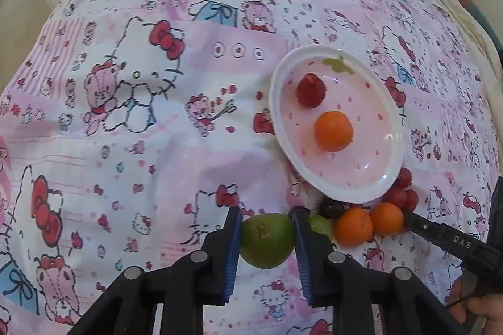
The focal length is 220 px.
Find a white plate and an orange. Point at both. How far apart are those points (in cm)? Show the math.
White plate: at (273, 100), depth ~ 21.2 cm
Orange: at (333, 131), depth ~ 21.9 cm
Difference in the image plane ~ 6.7 cm
Depth difference = 21.9 - 21.2 = 0.7 cm
Total distance = sqrt(difference in the image plane**2 + depth difference**2) = sqrt(6.7**2 + 0.7**2) = 6.7 cm
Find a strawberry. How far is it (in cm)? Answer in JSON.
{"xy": [311, 91], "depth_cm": 22.7}
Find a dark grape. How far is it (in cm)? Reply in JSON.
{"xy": [332, 209], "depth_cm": 21.6}
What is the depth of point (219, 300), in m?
0.065
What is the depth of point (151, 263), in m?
0.156
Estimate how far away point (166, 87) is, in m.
0.194
